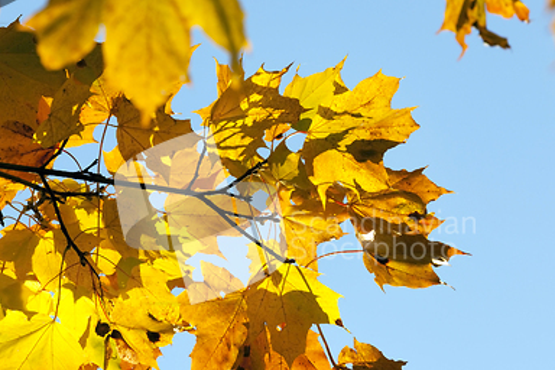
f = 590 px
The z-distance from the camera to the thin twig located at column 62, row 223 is 587 mm.
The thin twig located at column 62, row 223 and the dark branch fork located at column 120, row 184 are 70 mm apart.
